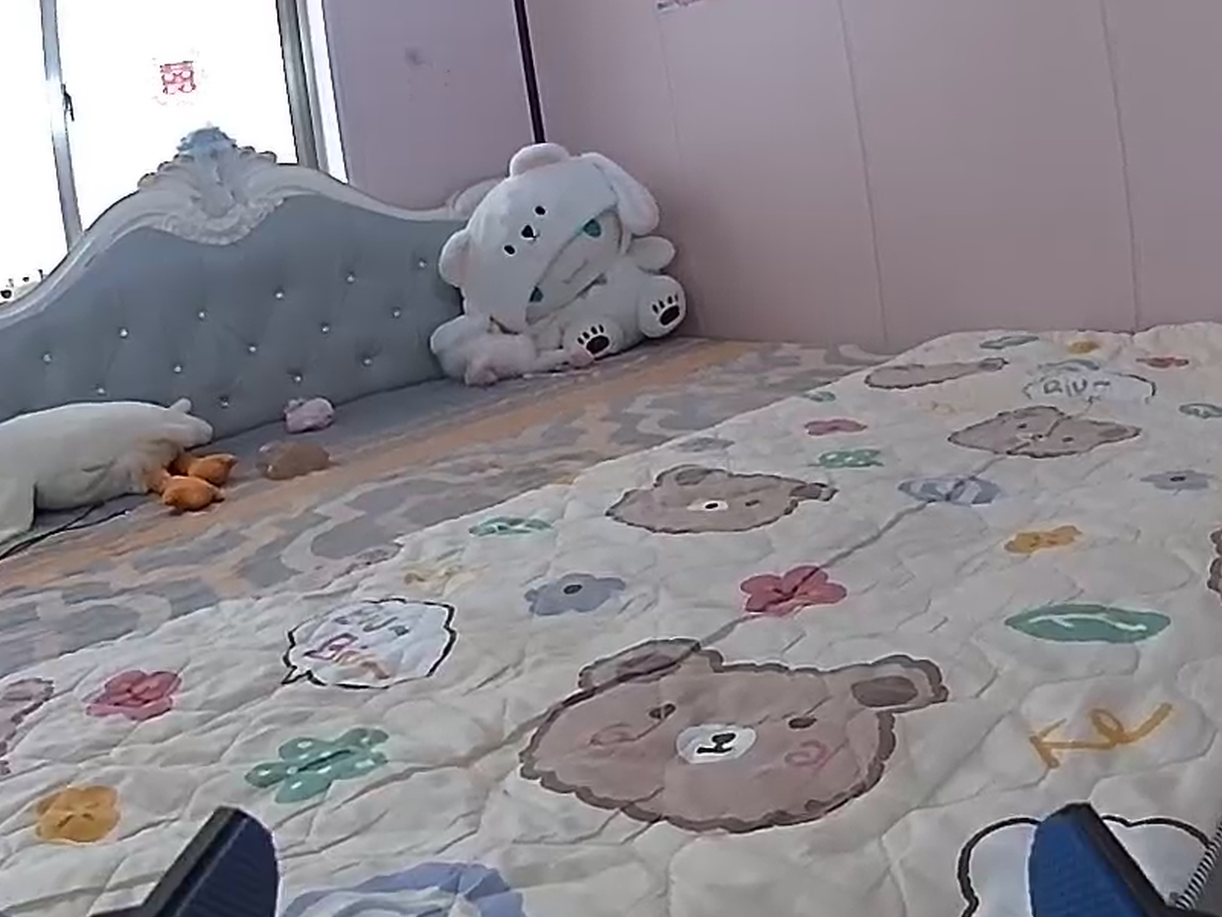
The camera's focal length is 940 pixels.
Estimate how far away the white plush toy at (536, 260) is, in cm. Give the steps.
Real size ≈ 54.2 cm
Endpoints: (448, 281), (649, 234)
Size in the image = sqrt((649 - 448)^2 + (281 - 234)^2) = 206 px
Depth = focal length * real size / size in the image = 940 * 54.2 / 206 = 247.3 cm
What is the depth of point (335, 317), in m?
2.245
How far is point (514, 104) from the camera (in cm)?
261.5
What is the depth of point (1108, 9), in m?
1.331
